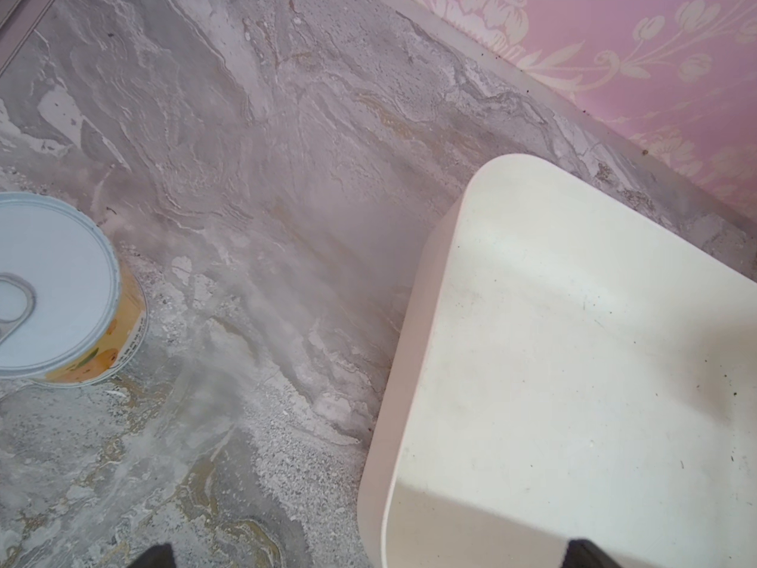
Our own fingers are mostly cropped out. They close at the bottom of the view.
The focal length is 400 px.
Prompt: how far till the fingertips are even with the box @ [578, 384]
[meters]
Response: 0.202

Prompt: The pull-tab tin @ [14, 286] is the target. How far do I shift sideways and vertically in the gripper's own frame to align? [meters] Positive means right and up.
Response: [-0.150, 0.029]

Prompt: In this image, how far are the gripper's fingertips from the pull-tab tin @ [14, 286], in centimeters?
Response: 18.0

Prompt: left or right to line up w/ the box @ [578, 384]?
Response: right

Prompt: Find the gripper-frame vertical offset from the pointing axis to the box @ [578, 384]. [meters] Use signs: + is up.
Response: -0.087

